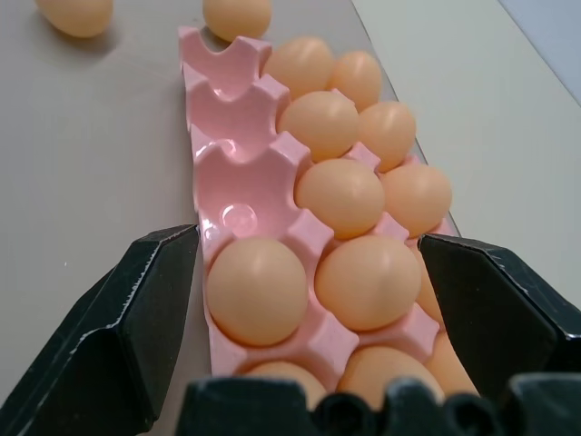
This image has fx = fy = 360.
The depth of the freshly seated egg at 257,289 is 12.2 centimeters.
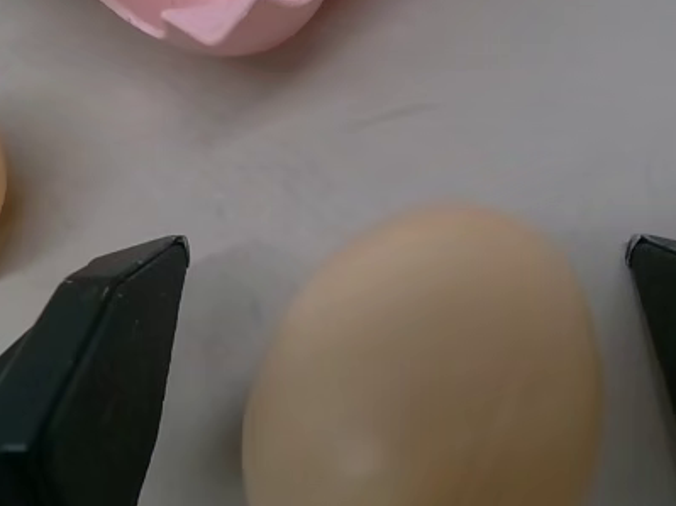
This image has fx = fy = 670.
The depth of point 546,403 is 7.3 centimeters.
